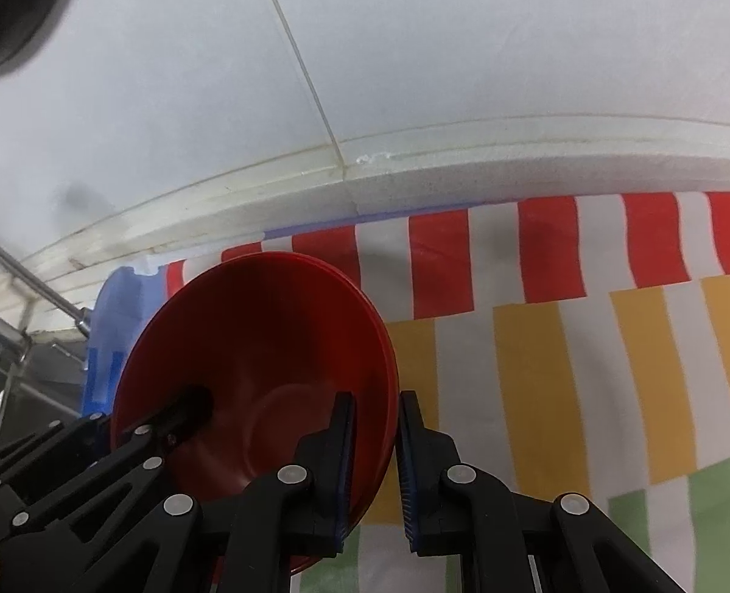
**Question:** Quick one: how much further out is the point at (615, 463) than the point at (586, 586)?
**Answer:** 3.2 in

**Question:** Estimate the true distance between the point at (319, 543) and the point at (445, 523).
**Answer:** 1.0 in

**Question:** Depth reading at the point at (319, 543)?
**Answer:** 2.5 in

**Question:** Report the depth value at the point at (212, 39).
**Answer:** 5.5 in

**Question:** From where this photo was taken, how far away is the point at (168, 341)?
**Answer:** 5.2 in

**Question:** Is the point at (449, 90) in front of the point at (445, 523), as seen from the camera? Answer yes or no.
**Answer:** no

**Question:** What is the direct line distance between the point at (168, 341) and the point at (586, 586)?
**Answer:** 5.8 in

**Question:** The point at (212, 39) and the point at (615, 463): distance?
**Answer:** 10.5 in

